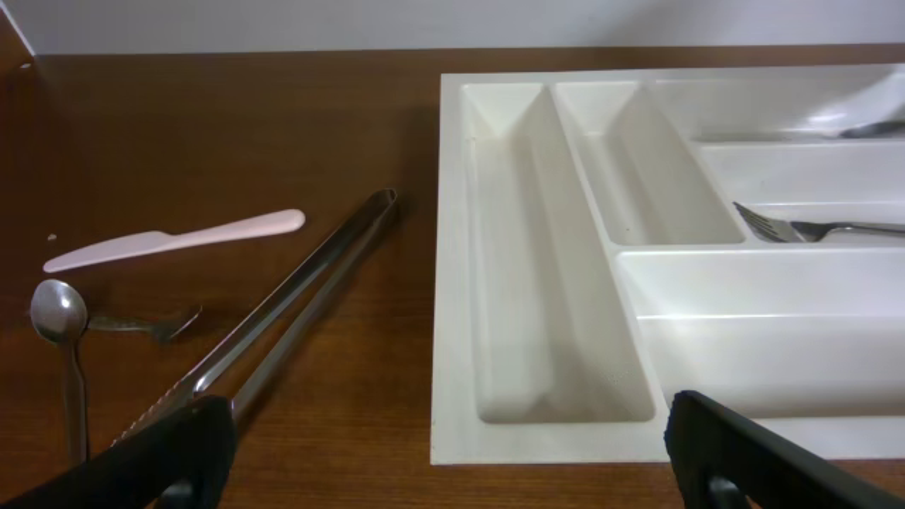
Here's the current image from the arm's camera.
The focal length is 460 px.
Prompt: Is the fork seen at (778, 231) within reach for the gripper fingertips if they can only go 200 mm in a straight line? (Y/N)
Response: N.

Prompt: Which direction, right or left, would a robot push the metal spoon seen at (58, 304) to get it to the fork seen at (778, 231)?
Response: Right.

